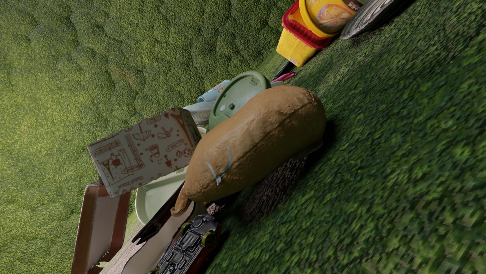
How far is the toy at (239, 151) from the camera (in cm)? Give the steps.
Endpoints: (171, 208), (325, 121)
Actual span ≈ 19.6 cm
Span in the image = √((325 − 171)² + (208 − 121)²) = 177 px
Focal length ≈ 350 px
Depth = focal length × actual span / span in the image = 350 × 19.6 / 177 = 38.8 cm
